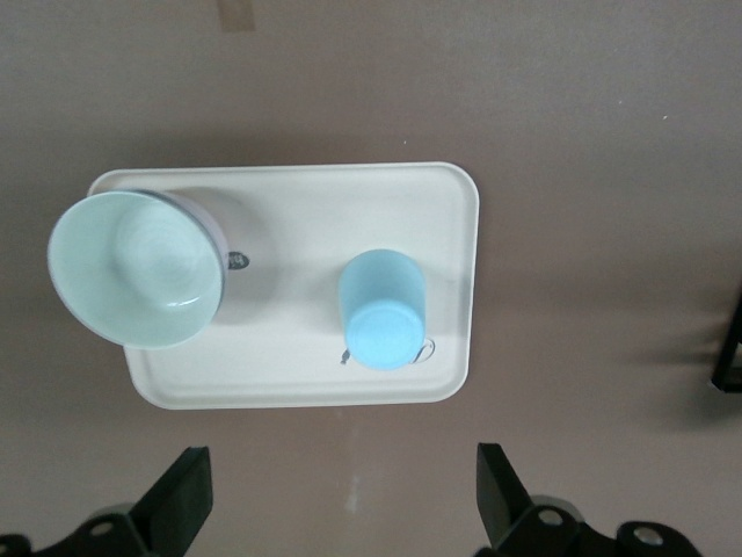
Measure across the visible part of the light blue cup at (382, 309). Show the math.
True size: about 6.0 cm
Endpoints: (341, 309), (424, 309)
Apparent size = 424 - 341 = 83 px
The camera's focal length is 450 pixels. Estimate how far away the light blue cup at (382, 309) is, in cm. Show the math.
Depth = focal length * true size / apparent size = 450 * 6.0 / 83 = 32.5 cm
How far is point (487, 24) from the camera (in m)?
0.312
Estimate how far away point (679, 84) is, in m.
0.331
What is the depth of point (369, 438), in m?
0.449
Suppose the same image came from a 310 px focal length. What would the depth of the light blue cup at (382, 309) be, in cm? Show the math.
Depth = focal length * true size / apparent size = 310 * 6.0 / 83 = 22.4 cm
